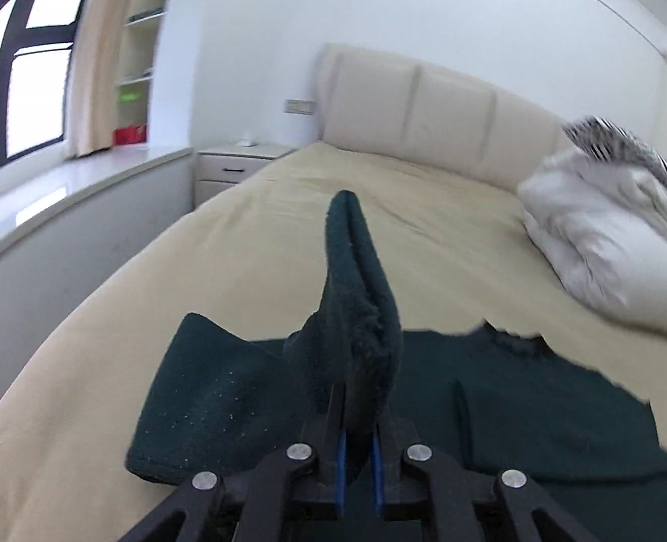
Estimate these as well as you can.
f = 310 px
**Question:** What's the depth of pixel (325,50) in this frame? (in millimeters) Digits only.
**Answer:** 1341

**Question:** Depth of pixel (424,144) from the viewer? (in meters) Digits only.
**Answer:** 1.432

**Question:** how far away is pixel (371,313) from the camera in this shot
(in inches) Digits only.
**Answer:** 3.3

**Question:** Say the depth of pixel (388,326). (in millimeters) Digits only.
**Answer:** 81

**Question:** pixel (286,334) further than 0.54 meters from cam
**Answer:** no

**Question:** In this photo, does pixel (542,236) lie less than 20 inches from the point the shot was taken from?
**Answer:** no

